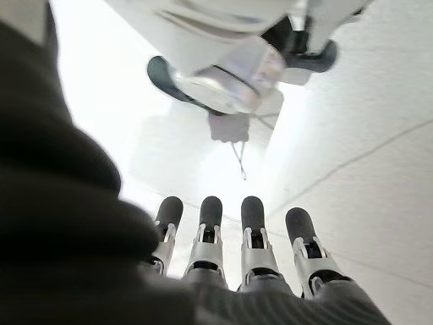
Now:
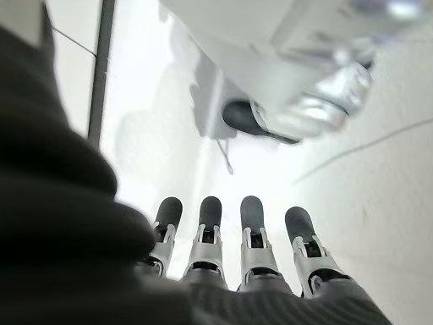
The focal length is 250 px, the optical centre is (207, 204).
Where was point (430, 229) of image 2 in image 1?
[344, 218]
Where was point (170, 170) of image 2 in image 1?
[94, 133]
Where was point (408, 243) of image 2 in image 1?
[322, 230]
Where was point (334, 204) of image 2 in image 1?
[254, 184]
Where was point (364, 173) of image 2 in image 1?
[285, 155]
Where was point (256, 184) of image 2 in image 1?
[181, 157]
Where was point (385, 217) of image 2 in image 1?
[302, 202]
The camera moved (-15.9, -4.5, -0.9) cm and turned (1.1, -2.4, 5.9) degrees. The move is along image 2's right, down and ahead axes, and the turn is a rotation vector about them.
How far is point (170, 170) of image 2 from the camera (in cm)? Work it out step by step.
Same point in image 1: (94, 133)
Lens distortion: small
With the camera's turn undone = (94, 133) rotated by (-1.1, 2.4, -5.9) degrees = (101, 151)
Parallax in x = 101 − 170 = -69 px
Pixels from centre = 101 − 207 = -106 px
Depth = (focal length × move right − pixels from centre × move ahead) ÷ parallax = (250 × (-15.9) − (-106) × (-0.9)) ÷ (-69) = (-3975 − 95.4) ÷ (-69) = -4070.4 ÷ (-69) = 59.0 cm
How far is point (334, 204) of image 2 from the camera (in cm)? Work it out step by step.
Same point in image 1: (254, 184)
Lens distortion: small
With the camera's turn undone = (254, 184) rotated by (-1.1, 2.4, -5.9) degrees = (263, 183)
Parallax in x = 263 − 334 = -71 px
Pixels from centre = 263 − 207 = 56 px
Depth = (focal length × move right − pixels from centre × move ahead) ÷ parallax = (250 × (-15.9) − 56 × (-0.9)) ÷ (-71) = (-3975 − (-50.4)) ÷ (-71) = -3924.6 ÷ (-71) = 55.3 cm
